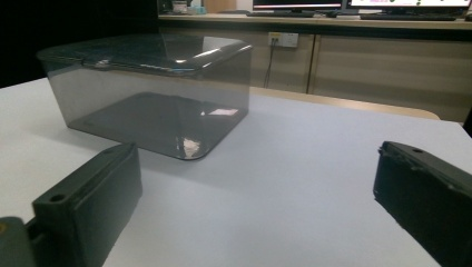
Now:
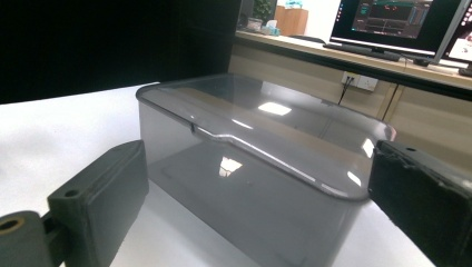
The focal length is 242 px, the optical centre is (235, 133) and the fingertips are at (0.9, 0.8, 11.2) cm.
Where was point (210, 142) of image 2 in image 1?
[100, 73]
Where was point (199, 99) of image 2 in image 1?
[92, 49]
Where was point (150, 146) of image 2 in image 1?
[67, 105]
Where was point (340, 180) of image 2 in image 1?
[187, 64]
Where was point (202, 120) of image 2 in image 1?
[88, 57]
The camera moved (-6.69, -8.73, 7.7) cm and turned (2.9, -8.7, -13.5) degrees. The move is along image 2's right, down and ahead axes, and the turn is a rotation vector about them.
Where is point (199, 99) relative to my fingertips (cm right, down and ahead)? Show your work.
Same point in image 1: (92, 49)
Lens distortion: small
Corrected for the turn = (92, 49) rotated by (-2.9, 8.7, 13.5) degrees = (159, 43)
Disparity in y = 43 - 99 = -56 px
Pixels from centre = 43 - 133 = -90 px
Depth = (focal length * move down - pixels from centre * move ahead) / disparity = (242 * (-8.73) - (-90) * 7.7) / (-56) = (-2112.66 - (-693)) / (-56) = -1419.66 / (-56) = 25.4 cm
Right of the camera = (x - centre x) * depth / focal length = (199 - 235) * 25.4 / 242 = -3.8 cm
Down from the camera = (y - centre y) * depth / focal length = (99 - 133) * 25.4 / 242 = -3.6 cm
Offset = (right, down, depth) - fingertips = (-3.8, -3.6, 25.4) - (0.9, 0.8, 11.2) = (-4.7, -4.4, 14.2) cm
Between the fingers? no
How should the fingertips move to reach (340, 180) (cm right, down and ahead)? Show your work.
Same point in image 1: (187, 64)
Lens distortion: small
Corrected for the turn = (187, 64) rotated by (-2.9, 8.7, 13.5) degrees = (240, 73)
Disparity in y = 73 - 180 = -107 px
Pixels from centre = 73 - 133 = -60 px
Depth = (focal length * move down - pixels from centre * move ahead) / disparity = (242 * (-8.73) - (-60) * 7.7) / (-107) = (-2112.66 - (-462)) / (-107) = -1650.66 / (-107) = 15.4 cm
Right of the camera = (x - centre x) * depth / focal length = (340 - 235) * 15.4 / 242 = 6.7 cm
Down from the camera = (y - centre y) * depth / focal length = (180 - 133) * 15.4 / 242 = 3.0 cm
Offset = (right, down, depth) - fingertips = (6.7, 3.0, 15.4) - (0.9, 0.8, 11.2) = (5.8, 2.2, 4.2) cm
Between the fingers? no
